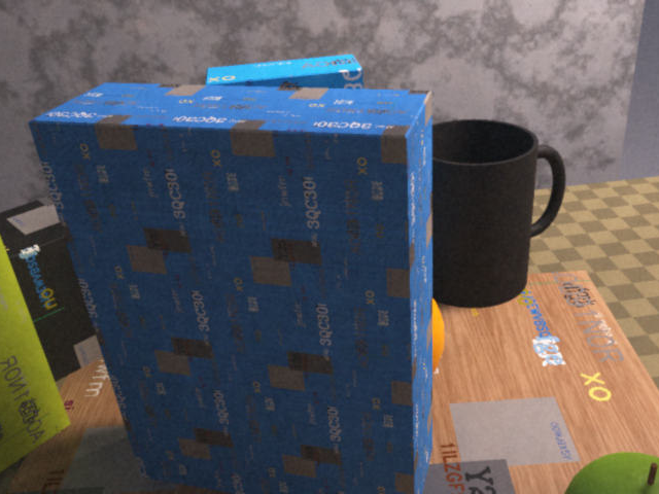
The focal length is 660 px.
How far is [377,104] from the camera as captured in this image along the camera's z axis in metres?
0.255

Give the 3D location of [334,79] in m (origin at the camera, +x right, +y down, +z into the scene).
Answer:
(0.003, -0.095, 0.380)

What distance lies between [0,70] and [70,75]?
0.214 feet

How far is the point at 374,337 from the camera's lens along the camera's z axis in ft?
0.888

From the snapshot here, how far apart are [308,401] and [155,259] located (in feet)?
0.301

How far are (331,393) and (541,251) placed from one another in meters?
0.303

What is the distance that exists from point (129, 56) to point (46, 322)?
354 mm

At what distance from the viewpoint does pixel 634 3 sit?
702 millimetres

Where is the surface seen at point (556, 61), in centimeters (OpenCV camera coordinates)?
(25.2, -20.7, 72.6)

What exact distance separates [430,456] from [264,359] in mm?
125

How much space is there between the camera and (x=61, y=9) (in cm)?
65.8

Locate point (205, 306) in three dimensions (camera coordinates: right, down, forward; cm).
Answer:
(-5.3, 2.5, 28.9)

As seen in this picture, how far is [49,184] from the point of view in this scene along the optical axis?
280 millimetres

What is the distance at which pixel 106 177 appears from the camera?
0.269 metres

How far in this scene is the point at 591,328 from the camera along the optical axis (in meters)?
0.443

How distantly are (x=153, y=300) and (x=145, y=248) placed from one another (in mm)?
26

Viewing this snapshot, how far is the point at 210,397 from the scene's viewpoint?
318 mm

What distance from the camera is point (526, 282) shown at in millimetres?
495
